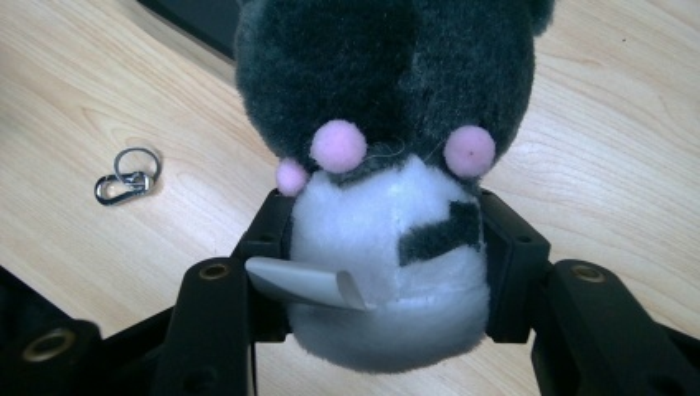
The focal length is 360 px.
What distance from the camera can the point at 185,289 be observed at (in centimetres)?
6.7

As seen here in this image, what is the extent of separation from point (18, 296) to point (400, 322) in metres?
0.422

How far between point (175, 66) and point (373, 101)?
0.850ft

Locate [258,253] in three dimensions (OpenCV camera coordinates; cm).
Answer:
(-1.9, 1.2, 7.7)

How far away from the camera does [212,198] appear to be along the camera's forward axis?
10.54 inches

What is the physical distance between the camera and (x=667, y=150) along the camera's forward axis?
0.785 ft

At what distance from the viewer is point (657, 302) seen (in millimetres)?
235

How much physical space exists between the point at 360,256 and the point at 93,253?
28.4 cm

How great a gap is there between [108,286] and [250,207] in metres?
0.127

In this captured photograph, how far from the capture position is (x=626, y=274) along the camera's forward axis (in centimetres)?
23.8

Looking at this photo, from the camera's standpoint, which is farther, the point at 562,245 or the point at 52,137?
the point at 52,137

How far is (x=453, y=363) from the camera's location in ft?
0.803

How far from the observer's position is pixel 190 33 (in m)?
0.276

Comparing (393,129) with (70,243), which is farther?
(70,243)

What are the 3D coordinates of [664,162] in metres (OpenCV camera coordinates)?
(0.213, -0.025, 0.239)

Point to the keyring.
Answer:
(126, 177)

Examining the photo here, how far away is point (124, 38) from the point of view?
0.282 meters

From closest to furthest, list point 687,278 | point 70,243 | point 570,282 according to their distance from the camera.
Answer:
point 570,282 < point 687,278 < point 70,243
